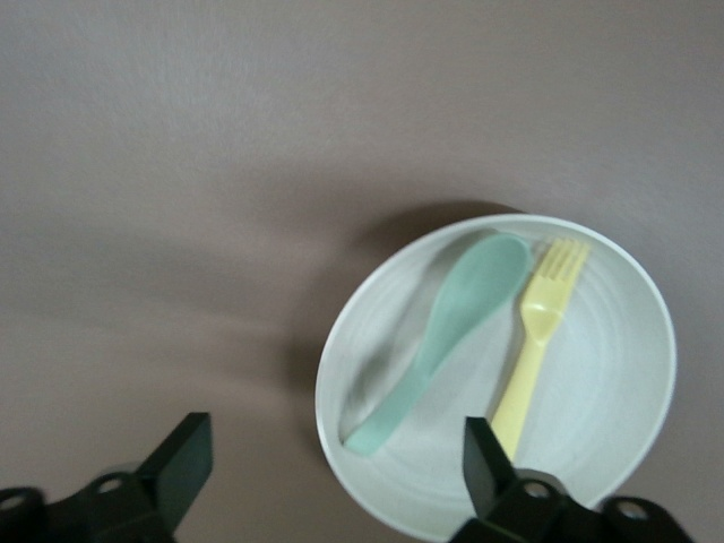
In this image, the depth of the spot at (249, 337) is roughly 0.245 m.
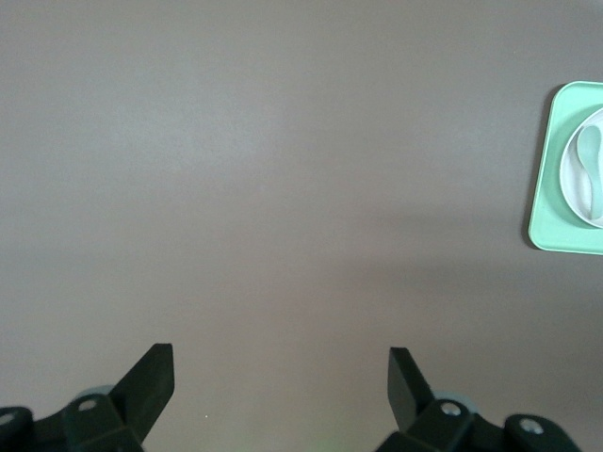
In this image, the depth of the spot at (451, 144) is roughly 0.584 m.
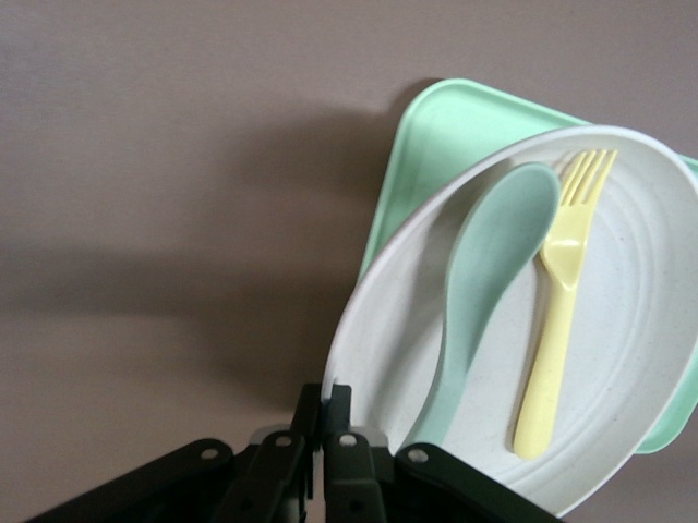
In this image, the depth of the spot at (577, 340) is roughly 0.204 m.
